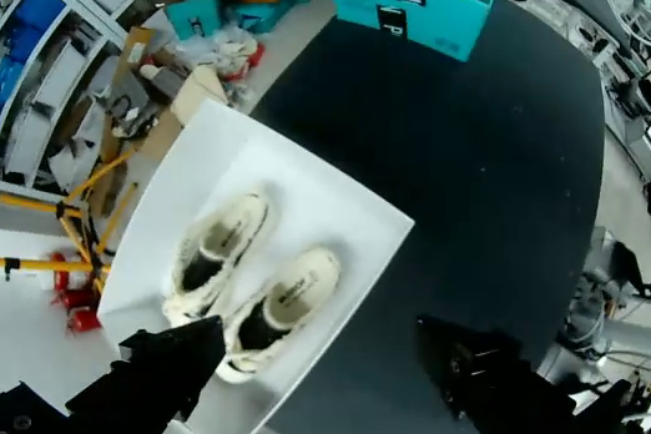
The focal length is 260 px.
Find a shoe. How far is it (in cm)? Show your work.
Location: (292, 297)
Endpoints: (256, 293), (293, 333)
Span in pixels = √((293 - 256)² + (333 - 293)²) = 54 px
True span ≈ 7.0 cm
Distance = focal length · true span / span in pixels = 260 · 7.0 / 54 = 33.7 cm
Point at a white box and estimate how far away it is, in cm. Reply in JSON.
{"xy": [223, 154], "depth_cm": 39.0}
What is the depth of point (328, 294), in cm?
33.8
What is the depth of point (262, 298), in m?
0.330
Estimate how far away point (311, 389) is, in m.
0.366
